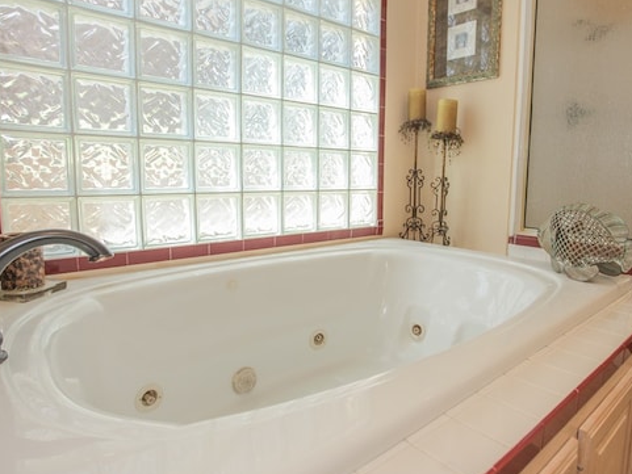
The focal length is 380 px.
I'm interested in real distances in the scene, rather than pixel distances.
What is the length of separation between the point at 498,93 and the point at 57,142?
67.1 inches

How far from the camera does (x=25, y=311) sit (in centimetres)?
88

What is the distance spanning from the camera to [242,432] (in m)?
0.45

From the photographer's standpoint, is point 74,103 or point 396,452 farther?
point 74,103

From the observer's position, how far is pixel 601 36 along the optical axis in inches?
55.9

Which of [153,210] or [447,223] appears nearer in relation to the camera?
[153,210]

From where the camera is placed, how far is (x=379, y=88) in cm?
187

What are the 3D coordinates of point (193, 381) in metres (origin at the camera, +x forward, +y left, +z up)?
(1.19, 0.36, -0.43)

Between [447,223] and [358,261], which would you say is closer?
[358,261]

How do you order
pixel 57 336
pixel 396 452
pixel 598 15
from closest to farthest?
pixel 396 452, pixel 57 336, pixel 598 15

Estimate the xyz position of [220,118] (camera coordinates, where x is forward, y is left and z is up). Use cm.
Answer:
(143, 35, 43)

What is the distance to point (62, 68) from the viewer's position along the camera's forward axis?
1.13 meters

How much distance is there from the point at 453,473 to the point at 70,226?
122 centimetres

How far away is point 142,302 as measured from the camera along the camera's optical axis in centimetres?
110

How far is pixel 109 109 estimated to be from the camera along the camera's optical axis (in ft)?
4.02

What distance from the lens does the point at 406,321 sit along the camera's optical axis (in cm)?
152

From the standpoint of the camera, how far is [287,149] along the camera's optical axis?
1600mm

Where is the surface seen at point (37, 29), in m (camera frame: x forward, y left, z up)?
(1.10, 0.75, 0.57)

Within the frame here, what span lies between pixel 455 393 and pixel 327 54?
1540 millimetres

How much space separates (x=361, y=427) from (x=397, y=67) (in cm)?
187

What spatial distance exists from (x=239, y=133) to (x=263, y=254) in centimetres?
47

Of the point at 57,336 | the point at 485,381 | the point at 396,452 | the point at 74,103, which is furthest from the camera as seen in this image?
the point at 74,103

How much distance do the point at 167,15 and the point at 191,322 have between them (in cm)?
99
